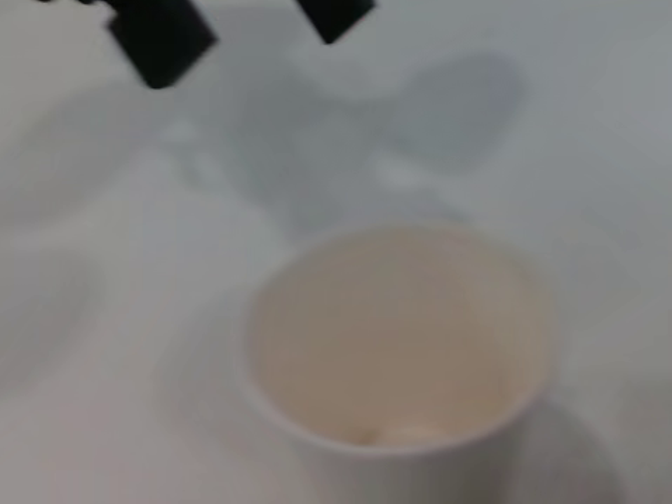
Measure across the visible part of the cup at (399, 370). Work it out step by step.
True size: about 7.2 cm
Opposite edges: (240, 370), (549, 370)
Size in the image = 549 - 240 = 309 px
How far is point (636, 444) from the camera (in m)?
0.270
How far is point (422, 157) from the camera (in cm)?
39.3
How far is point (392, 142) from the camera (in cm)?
40.3
